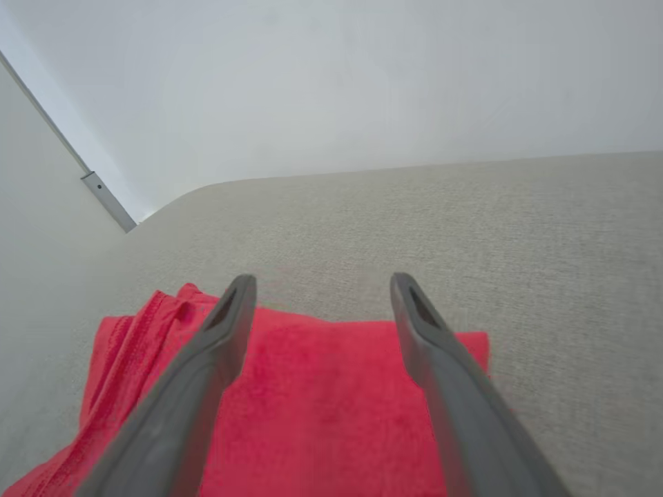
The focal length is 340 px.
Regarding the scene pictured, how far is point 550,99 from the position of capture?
1.314 ft

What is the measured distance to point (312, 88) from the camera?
53.8 centimetres

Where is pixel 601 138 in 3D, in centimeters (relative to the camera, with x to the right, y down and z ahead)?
(32.6, -13.3, 39.9)

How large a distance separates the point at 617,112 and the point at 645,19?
9.5cm

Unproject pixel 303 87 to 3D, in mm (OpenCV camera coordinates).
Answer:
(-44, -257, 540)

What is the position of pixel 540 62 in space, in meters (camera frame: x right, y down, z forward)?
(0.240, -0.214, 0.381)

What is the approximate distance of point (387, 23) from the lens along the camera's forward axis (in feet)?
1.42

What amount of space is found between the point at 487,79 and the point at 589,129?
0.14 m

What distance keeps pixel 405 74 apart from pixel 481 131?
131 millimetres

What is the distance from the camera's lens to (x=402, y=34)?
43.4cm

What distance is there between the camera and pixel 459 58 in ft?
1.38

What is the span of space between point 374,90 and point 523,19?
0.20m

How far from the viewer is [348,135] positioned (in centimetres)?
56.7

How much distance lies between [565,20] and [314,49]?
31.9 cm

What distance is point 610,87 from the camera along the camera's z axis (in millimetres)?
363

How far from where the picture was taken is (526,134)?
43.9 cm

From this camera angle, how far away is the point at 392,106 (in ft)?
1.65

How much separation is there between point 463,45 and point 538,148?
16.4 cm
